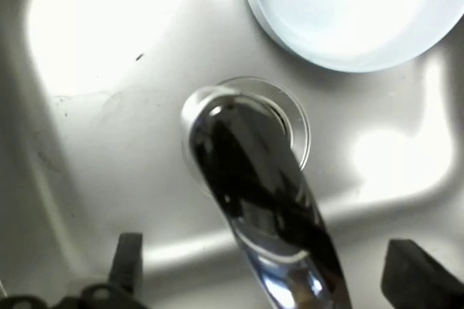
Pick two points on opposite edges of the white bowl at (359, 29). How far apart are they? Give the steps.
True span ≈ 13.7 cm
Edge pixels: (263, 29), (450, 29)
Span in pixels = 450 - 263 = 187 px
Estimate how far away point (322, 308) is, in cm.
21.4
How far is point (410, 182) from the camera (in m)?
0.429
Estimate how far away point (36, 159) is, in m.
0.390
